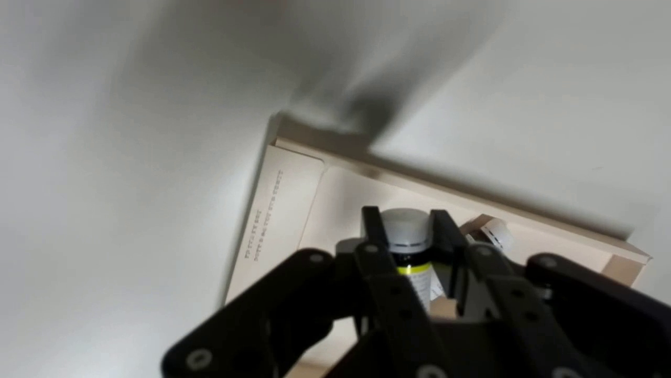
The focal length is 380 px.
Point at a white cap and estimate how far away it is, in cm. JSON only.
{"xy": [404, 221], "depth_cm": 15.5}
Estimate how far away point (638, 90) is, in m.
0.264
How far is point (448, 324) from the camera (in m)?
0.096
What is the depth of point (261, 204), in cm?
24.3
